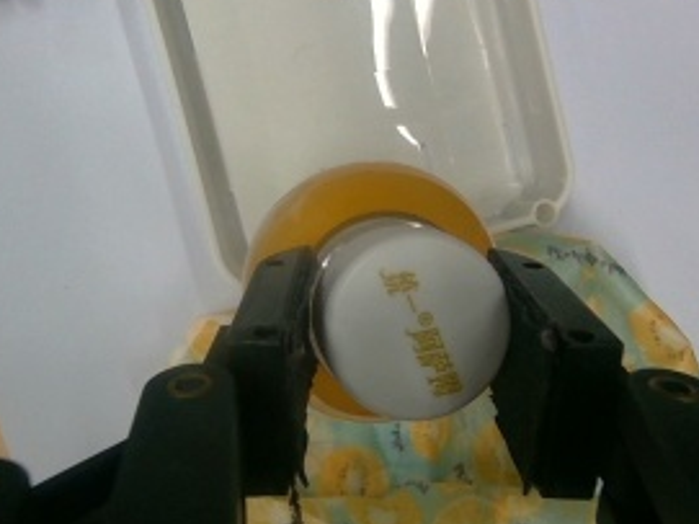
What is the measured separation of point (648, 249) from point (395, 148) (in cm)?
18.5

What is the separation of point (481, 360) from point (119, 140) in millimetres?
279

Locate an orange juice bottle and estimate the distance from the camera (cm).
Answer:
(411, 331), 9.2 cm

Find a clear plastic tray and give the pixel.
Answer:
(197, 179)

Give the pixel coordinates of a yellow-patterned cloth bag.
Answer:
(442, 514)

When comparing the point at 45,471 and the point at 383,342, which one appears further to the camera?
the point at 45,471

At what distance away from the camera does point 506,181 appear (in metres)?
0.35

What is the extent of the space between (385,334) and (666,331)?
25.2cm

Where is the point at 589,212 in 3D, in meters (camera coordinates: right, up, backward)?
(0.155, 0.032, -0.365)

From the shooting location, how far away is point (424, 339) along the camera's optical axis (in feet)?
0.30

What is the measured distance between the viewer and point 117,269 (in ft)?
1.04

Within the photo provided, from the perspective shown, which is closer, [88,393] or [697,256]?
[88,393]

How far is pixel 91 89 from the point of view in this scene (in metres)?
0.31

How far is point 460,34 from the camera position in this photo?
342mm

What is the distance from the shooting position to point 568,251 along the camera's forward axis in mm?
290

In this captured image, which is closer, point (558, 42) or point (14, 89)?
point (14, 89)

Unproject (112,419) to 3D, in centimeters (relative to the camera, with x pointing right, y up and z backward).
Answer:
(-13.7, -9.1, -31.9)

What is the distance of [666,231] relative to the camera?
376 mm

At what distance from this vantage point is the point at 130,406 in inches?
12.62

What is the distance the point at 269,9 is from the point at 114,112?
106 millimetres
